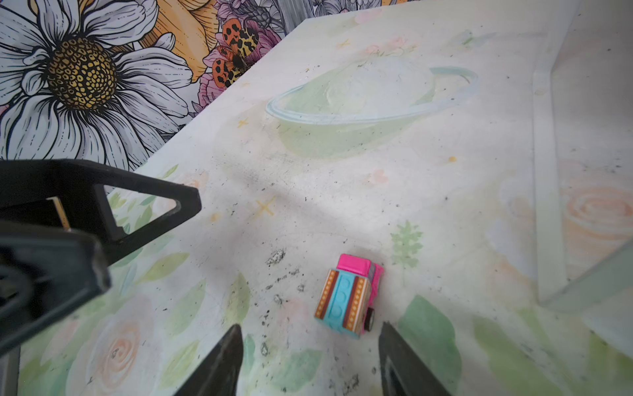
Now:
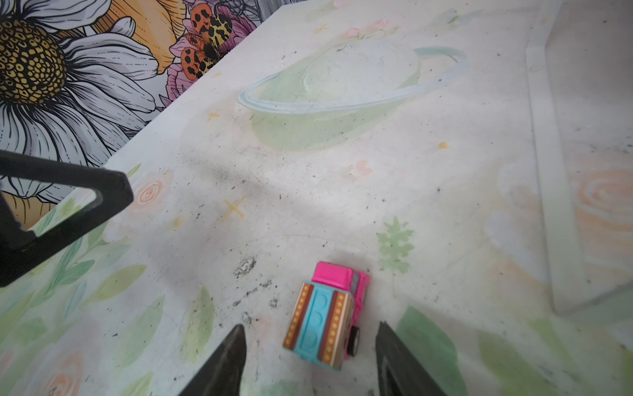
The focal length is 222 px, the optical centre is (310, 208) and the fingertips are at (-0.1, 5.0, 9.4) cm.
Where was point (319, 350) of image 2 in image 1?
[343, 320]
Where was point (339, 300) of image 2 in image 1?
[359, 283]
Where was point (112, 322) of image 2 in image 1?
[162, 299]
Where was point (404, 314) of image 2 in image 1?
[412, 301]
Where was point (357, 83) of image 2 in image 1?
[376, 98]
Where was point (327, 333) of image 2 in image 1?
[350, 308]
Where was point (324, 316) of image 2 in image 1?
[347, 295]
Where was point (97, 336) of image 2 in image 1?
[150, 309]
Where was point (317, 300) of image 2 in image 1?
[342, 282]
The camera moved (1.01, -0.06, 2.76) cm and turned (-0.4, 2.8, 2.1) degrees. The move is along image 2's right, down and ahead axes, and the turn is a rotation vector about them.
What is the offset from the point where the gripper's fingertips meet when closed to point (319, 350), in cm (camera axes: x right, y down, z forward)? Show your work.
In image 1: (343, 320)
Lens distortion: small
Without the rotation = (343, 320) rotated by (0.4, -2.8, -2.1) degrees = (336, 316)
Parallax in y = 316 - 350 = -34 px
Pixels from centre = 316 - 208 = 108 px
Depth = (focal length × move down - pixels from centre × move ahead) / parallax = (222 × (-0.06) - 108 × 2.76) / (-34) = (-13.32 - 298.08) / (-34) = -311.4 / (-34) = 9.2 cm
Right of the camera ≈ 0.4 cm
Down from the camera ≈ 5.5 cm
Offset = (right, down, depth) - fingertips = (0.4, 5.5, 9.2) - (-0.1, 5.0, 9.4) = (0.5, 0.5, -0.2) cm
If I closed now, would that point be between the fingertips? yes
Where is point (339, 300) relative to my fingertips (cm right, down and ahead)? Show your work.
In image 1: (359, 283)
Lens distortion: small
Without the rotation = (359, 283) rotated by (0.4, -2.8, -2.1) degrees = (350, 279)
Parallax in y = 279 - 300 = -21 px
Pixels from centre = 279 - 208 = 71 px
Depth = (focal length × move down - pixels from centre × move ahead) / parallax = (222 × (-0.06) - 71 × 2.76) / (-21) = (-13.32 - 195.96) / (-21) = -209.28 / (-21) = 10.0 cm
Right of the camera ≈ 1.3 cm
Down from the camera ≈ 3.8 cm
Offset = (right, down, depth) - fingertips = (1.3, 3.8, 10.0) - (-0.1, 5.0, 9.4) = (1.4, -1.2, 0.6) cm
If I closed now, would that point be between the fingertips? maybe
